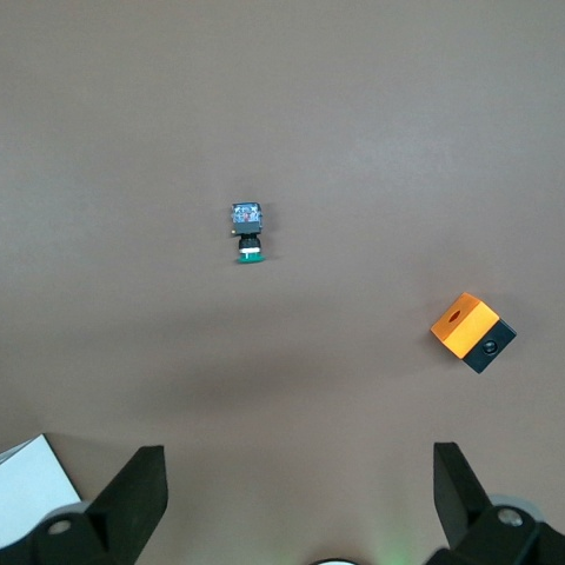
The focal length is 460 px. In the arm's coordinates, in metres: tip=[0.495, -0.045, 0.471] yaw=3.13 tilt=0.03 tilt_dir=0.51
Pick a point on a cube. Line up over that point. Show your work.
Cube: at (471, 333)
Going straight down, the gripper lands at: (328, 282)
Gap right in the picture ~ 0.179 m
Gap up in the picture ~ -0.057 m
Picture right, in the arm's axes = (cos(yaw), sin(yaw)) = (cos(3.13), sin(3.13)) = (-1.000, 0.012)
Picture up, in the arm's axes = (-sin(yaw), cos(yaw)) = (-0.012, -1.000)
Move = gap right * picture right + gap up * picture up = 0.179 * (-1.000, 0.012) + (-0.057) * (-0.012, -1.000) = (-0.178, 0.059) m
Goal = tip + move = (0.495, -0.045) + (-0.178, 0.059) = (0.317, 0.014) m
Length of the move = sqrt((-0.178)**2 + 0.059**2) = 0.188 m
Lined up to begin with (within 0.02 m)? 0.188 >= 0.02, so no
